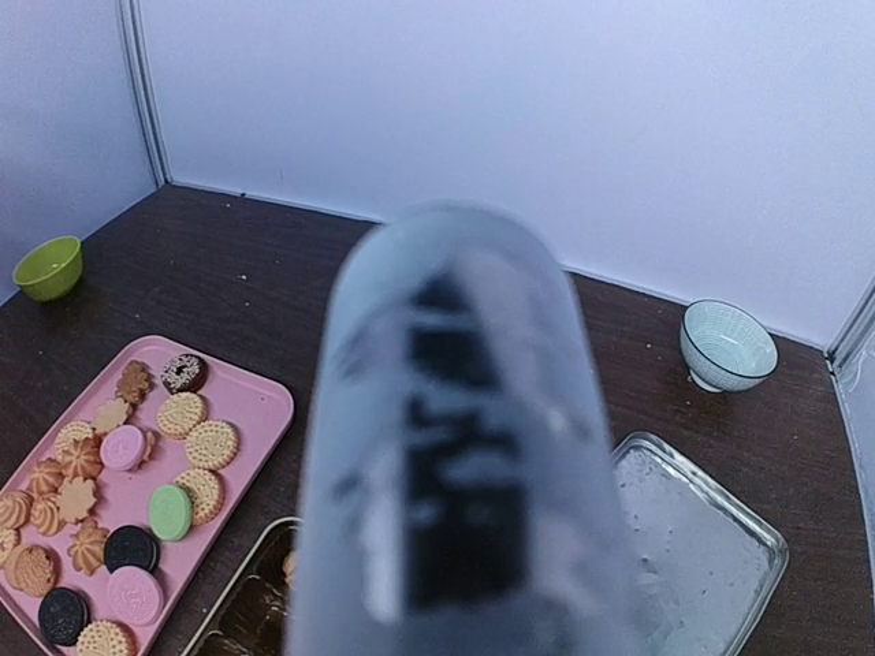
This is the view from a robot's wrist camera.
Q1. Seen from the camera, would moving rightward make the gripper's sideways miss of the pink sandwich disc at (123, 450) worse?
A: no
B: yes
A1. B: yes

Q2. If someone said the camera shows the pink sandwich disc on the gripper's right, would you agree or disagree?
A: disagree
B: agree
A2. A: disagree

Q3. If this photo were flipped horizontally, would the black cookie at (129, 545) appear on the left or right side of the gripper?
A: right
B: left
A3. A: right

